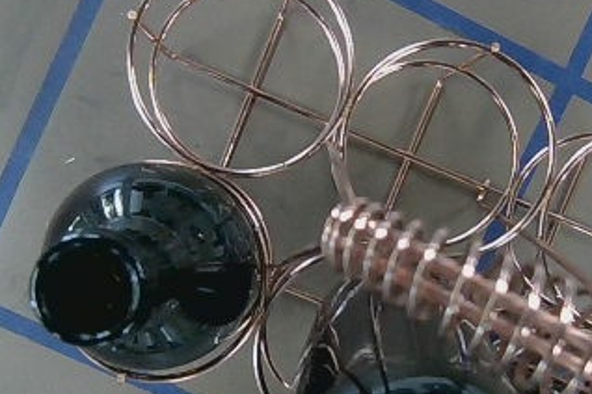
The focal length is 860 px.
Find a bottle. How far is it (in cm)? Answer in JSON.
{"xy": [148, 275], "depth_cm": 20.1}
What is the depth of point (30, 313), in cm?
44.6
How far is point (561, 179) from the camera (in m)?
0.456
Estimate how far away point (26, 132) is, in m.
0.437
